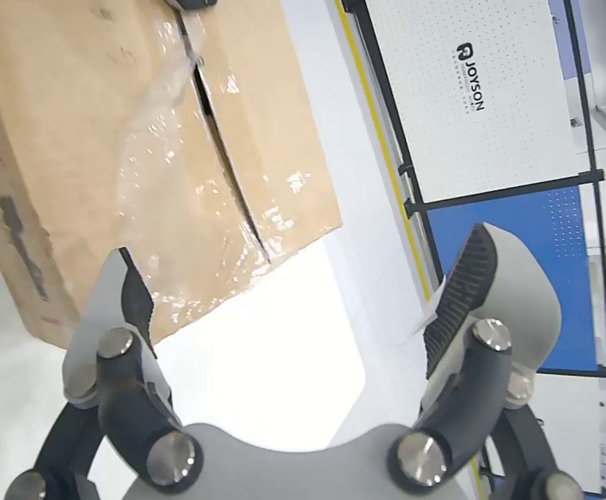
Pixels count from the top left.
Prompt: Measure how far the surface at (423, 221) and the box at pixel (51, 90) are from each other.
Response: The 3D distance between the surface at (423, 221) and the box at pixel (51, 90) comes to 265.8 cm.

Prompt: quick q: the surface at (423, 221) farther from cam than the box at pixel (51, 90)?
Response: yes

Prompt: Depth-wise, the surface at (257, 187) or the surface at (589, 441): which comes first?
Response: Of the surface at (257, 187) and the surface at (589, 441), the one in front from the camera's view is the surface at (257, 187).

